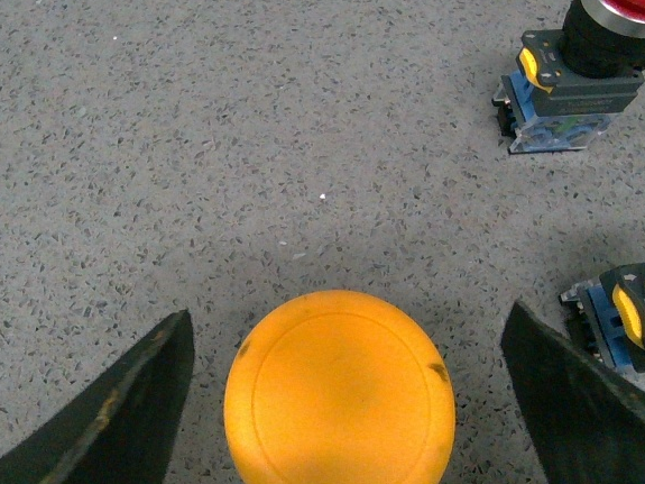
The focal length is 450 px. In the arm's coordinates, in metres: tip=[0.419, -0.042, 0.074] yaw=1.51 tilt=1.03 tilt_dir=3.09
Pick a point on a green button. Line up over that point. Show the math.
Green button: at (625, 317)
Where the gripper would land: (345, 308)
Offset right in the image: about 0.077 m
Offset up in the image: about 0.004 m
Image right, in the arm's axes = (cos(yaw), sin(yaw)) = (cos(1.51), sin(1.51)) = (0.061, 0.998)
Image up, in the arm's axes = (-sin(yaw), cos(yaw)) = (-0.998, 0.061)
Move = offset right * image right + offset up * image up = 0.077 * (0.061, 0.998) + 0.004 * (-0.998, 0.061) = (0.001, 0.077) m
Goal = tip + move = (0.419, -0.042) + (0.001, 0.077) = (0.420, 0.035) m
Distance to move = sqrt(0.001^2 + 0.077^2) = 0.077 m
Already lined up (within 0.02 m)? 0.077 >= 0.02, so no
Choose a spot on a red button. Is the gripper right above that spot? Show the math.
Red button: at (615, 30)
Where the gripper would land: (345, 308)
Offset right in the image: about 0.082 m
Offset up in the image: about 0.082 m
Image right, in the arm's axes = (cos(yaw), sin(yaw)) = (cos(1.51), sin(1.51)) = (0.061, 0.998)
Image up, in the arm's axes = (-sin(yaw), cos(yaw)) = (-0.998, 0.061)
Move = offset right * image right + offset up * image up = 0.082 * (0.061, 0.998) + 0.082 * (-0.998, 0.061) = (-0.077, 0.087) m
Goal = tip + move = (0.419, -0.042) + (-0.077, 0.087) = (0.342, 0.045) m
Distance to move = sqrt((-0.077)^2 + 0.087^2) = 0.116 m
Lined up (within 0.02 m)? 0.116 >= 0.02, so no
